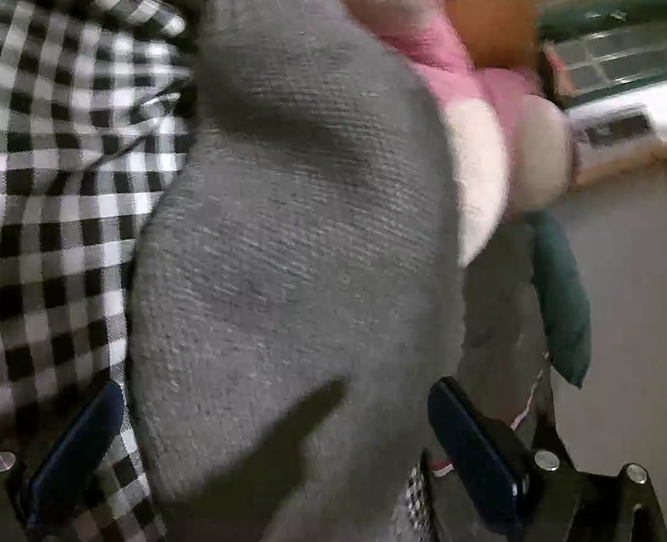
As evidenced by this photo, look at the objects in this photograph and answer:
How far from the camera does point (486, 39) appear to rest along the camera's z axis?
0.837 ft

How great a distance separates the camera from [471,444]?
8.6cm

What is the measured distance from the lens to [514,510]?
6.2 centimetres

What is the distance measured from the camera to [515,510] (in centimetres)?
6.2

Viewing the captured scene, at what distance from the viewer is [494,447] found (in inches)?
3.06

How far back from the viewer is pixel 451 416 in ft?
0.324

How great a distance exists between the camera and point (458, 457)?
0.091 m

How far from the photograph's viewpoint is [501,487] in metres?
0.069
